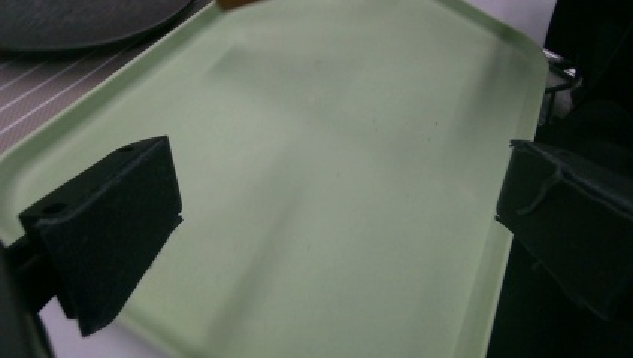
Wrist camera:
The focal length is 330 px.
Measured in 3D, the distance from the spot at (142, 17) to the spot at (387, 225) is 22.1 cm.
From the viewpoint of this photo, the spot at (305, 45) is 26.1 cm away.
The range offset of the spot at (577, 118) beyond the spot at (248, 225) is 11.4 cm.
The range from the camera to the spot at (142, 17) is 22.5 cm.
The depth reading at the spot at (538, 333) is 19.5 cm.
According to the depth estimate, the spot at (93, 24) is 21.3 cm from the camera.
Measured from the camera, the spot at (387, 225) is 20.5 cm away.
